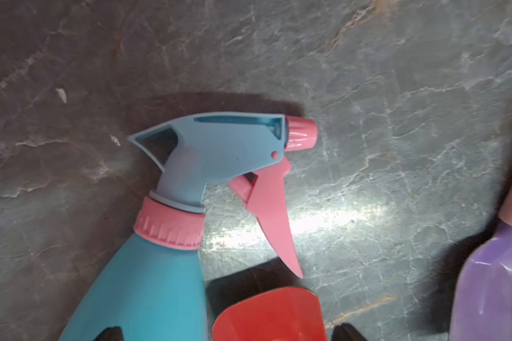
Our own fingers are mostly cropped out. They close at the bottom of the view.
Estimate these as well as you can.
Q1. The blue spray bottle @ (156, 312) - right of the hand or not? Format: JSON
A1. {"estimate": false}

